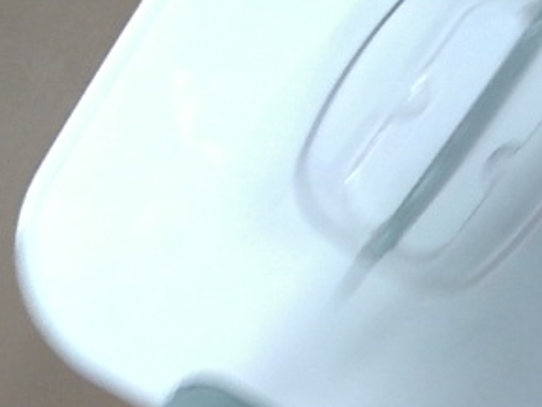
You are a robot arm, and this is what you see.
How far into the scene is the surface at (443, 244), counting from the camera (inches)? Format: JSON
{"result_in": 12.0}
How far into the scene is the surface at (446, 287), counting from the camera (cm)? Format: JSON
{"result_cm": 30.9}
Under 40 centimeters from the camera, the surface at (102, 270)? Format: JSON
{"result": true}
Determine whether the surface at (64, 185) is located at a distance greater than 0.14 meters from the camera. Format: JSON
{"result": true}
